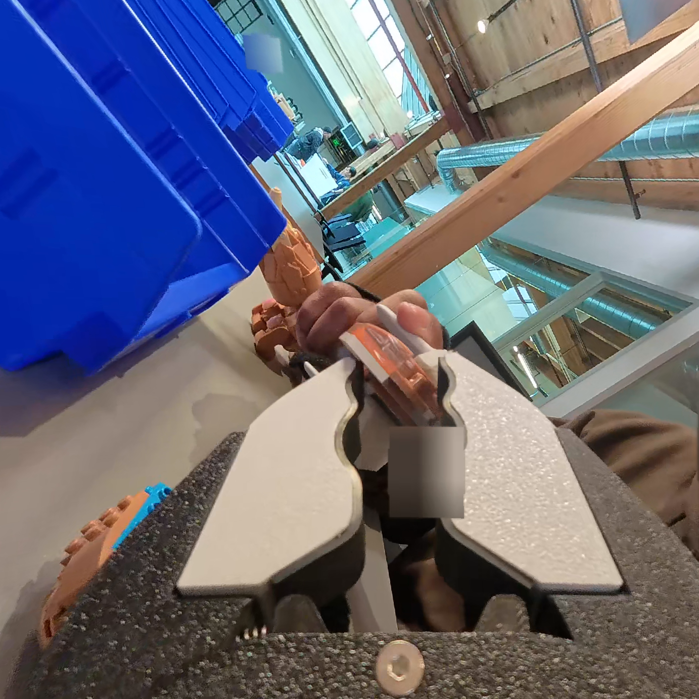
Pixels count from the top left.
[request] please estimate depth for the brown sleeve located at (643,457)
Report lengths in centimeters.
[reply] 31.4 centimeters
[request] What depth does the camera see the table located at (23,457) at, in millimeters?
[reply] 162 millimeters
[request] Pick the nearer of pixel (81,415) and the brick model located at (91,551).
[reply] the brick model located at (91,551)
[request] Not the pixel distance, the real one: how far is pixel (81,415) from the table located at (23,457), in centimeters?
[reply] 3.5 centimeters
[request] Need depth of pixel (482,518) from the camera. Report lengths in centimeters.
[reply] 6.8 centimeters
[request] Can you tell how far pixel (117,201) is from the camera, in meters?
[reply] 0.152 meters
